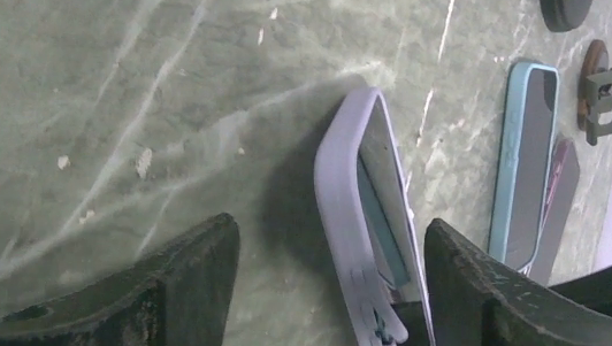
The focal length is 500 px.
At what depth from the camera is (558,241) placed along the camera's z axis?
43.6 cm

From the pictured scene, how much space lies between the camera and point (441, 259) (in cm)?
11.4

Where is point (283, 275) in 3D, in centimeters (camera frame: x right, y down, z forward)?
(-0.8, 3.6, 17.8)

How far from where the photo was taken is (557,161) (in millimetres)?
408

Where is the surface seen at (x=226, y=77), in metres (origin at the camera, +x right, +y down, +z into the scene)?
(-0.023, -0.028, 0.145)

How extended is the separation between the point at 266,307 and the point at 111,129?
8.3 cm

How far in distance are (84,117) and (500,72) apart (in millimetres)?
256

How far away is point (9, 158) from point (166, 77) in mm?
41

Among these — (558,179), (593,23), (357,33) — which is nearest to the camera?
(357,33)

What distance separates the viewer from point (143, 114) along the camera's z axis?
0.13 metres

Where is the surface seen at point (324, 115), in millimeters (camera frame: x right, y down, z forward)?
(7, -21, 182)

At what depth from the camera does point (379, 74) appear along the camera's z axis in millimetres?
202

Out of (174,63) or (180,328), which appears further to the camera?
(174,63)

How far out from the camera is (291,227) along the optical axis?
178mm

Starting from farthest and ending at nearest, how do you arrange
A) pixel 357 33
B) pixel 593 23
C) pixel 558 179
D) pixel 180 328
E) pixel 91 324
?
pixel 593 23
pixel 558 179
pixel 357 33
pixel 180 328
pixel 91 324

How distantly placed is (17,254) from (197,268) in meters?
0.04

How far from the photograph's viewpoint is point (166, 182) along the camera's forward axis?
5.38 inches

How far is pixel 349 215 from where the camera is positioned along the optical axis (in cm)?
14.5

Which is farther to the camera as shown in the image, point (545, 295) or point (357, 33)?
point (357, 33)

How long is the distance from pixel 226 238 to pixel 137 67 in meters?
0.05

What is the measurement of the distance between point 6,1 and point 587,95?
1.566 ft

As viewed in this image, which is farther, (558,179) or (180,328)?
(558,179)

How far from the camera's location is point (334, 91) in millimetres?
183
